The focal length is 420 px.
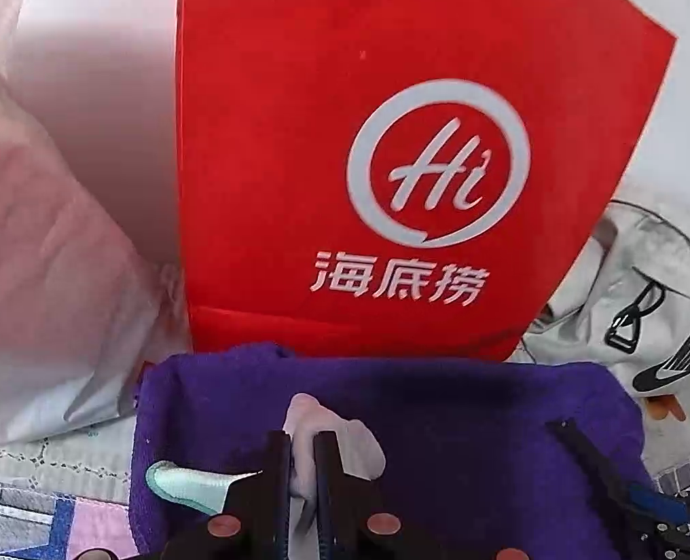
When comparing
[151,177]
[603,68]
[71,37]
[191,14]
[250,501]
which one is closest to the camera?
[250,501]

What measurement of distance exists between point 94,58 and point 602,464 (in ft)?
1.451

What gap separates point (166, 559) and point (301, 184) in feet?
0.496

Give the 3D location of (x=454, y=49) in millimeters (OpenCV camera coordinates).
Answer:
(44, -91, 142)

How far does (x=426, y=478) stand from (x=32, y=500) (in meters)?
0.232

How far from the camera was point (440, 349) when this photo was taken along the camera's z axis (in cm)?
26.4

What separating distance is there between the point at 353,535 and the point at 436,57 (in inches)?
6.26

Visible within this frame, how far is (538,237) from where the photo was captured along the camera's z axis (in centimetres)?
21.4

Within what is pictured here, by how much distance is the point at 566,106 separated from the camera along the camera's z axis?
0.529 ft

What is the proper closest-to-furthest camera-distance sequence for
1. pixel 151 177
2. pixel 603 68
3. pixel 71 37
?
pixel 603 68 → pixel 71 37 → pixel 151 177

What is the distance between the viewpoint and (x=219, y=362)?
216 millimetres

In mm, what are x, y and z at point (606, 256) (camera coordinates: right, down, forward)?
(195, -24, 269)

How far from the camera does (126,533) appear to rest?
0.164 m

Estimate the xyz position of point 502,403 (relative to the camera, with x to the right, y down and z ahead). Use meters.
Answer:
(0.115, 0.084, 0.275)

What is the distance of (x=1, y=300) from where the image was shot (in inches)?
4.58

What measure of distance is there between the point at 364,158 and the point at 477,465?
20.0cm

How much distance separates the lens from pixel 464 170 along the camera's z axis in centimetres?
18.0

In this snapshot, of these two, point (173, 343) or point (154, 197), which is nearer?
point (173, 343)

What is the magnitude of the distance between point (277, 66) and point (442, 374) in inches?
7.80

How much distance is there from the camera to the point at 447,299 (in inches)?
9.27

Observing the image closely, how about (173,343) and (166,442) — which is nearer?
(166,442)

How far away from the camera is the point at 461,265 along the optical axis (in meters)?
0.218

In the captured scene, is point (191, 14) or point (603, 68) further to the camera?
point (603, 68)
